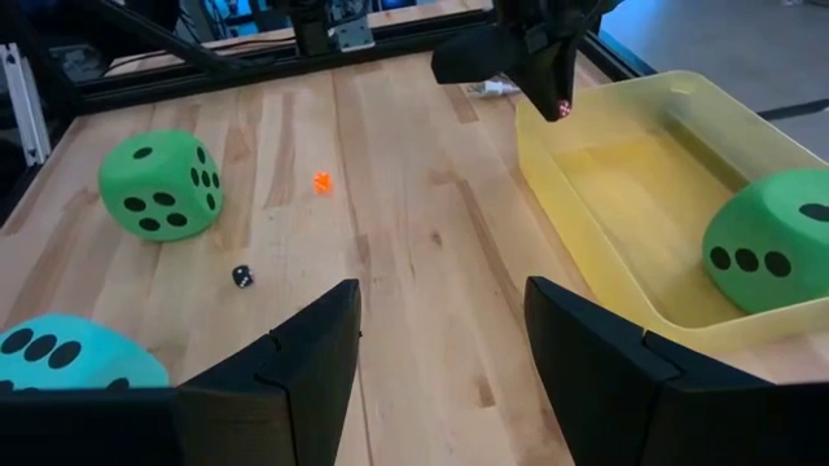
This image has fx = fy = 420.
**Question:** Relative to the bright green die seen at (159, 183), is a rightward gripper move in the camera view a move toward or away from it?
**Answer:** away from

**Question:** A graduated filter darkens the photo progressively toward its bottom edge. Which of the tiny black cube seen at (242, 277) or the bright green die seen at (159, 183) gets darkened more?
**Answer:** the tiny black cube

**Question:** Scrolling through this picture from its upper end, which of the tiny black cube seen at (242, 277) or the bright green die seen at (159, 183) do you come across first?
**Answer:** the bright green die

